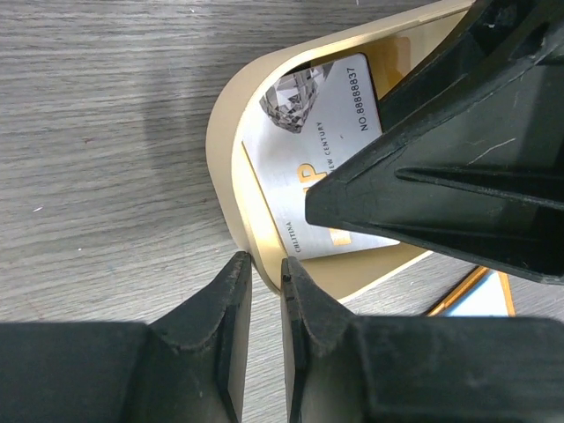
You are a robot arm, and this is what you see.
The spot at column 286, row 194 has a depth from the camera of 153 mm.
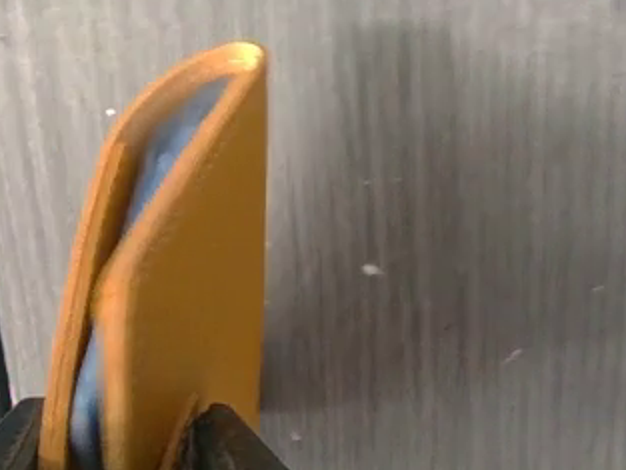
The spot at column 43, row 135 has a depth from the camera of 230 mm.
